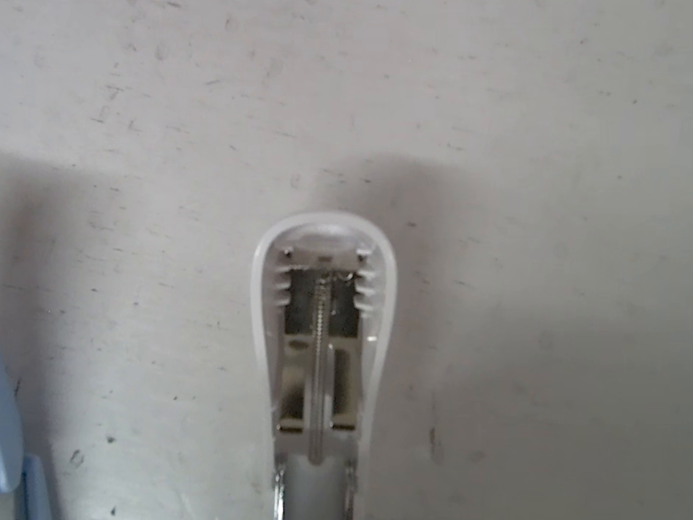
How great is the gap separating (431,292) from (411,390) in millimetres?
24

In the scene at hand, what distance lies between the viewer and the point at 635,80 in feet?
0.462

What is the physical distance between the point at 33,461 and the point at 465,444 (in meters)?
0.106

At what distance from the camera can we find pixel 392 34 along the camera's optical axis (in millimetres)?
138

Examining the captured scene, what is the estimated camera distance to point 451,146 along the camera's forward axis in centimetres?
13.5

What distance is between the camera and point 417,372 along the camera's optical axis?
127 mm

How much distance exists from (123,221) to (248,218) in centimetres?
3.3

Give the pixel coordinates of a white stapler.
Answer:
[323, 328]

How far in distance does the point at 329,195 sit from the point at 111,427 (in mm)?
79

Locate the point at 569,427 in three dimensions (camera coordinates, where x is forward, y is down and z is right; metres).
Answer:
(0.128, 0.040, 0.056)

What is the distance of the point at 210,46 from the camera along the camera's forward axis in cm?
13.4

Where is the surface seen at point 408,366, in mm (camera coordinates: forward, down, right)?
(127, 26, 15)

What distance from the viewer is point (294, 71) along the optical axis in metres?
0.135

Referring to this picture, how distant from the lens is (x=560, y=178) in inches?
5.35

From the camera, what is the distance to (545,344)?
13.0cm
